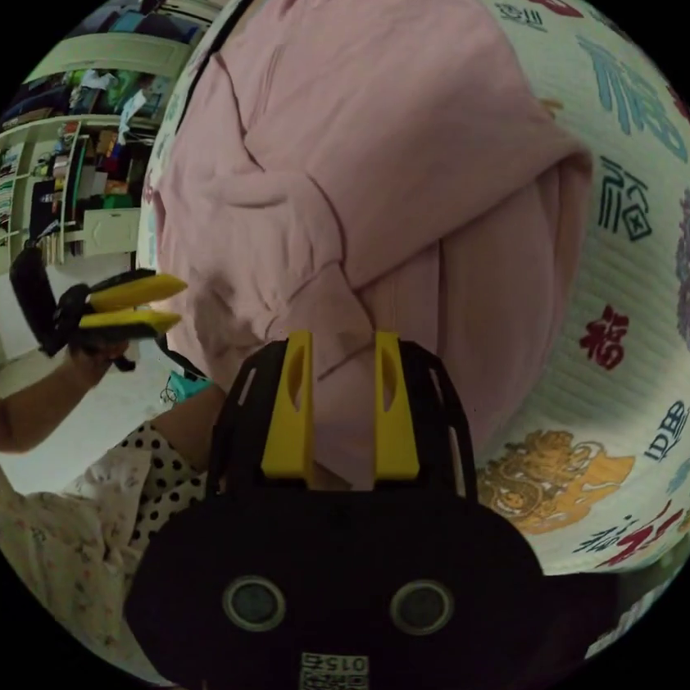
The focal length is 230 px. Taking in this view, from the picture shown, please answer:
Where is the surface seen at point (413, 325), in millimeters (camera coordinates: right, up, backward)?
(51, 14, -168)

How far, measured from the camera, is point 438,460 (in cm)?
6.3

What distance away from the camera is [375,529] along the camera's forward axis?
0.139 ft

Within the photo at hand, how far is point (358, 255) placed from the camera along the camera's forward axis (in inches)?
6.70

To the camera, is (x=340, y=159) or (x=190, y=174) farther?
(x=190, y=174)

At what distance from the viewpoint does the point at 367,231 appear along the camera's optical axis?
0.528 ft

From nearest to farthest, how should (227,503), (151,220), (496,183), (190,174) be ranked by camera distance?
(227,503)
(496,183)
(190,174)
(151,220)

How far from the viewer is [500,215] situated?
119 mm

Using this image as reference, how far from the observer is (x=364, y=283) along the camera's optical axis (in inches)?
6.92

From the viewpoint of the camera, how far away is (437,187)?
0.131 meters

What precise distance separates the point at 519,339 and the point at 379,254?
120mm

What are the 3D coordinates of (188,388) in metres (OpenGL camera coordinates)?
(-0.958, -0.267, -1.205)

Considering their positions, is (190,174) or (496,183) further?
(190,174)

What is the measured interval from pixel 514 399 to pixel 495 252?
0.111 m

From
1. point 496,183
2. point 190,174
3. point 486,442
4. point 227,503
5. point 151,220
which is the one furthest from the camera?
point 151,220

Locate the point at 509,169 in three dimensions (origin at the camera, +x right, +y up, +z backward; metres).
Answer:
(0.112, 0.118, -0.104)

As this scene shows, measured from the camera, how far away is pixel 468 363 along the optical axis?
0.523ft

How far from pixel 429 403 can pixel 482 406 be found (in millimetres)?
120

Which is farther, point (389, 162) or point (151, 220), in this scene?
point (151, 220)

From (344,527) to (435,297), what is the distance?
15.0cm

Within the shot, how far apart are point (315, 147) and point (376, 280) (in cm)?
13.2

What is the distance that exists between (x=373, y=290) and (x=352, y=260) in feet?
0.095

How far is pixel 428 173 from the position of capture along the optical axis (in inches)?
5.08
